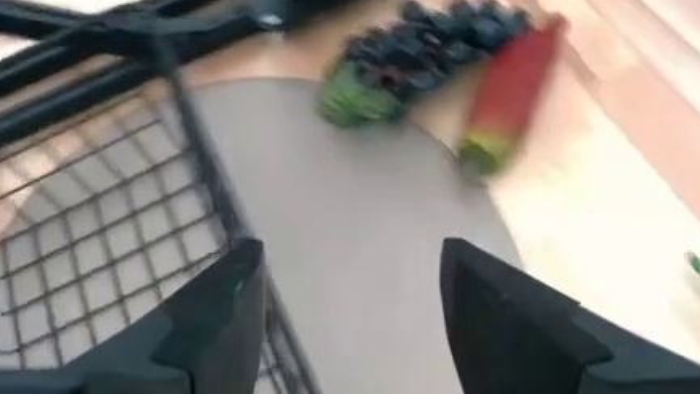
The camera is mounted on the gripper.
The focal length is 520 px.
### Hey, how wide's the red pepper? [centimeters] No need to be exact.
4 cm

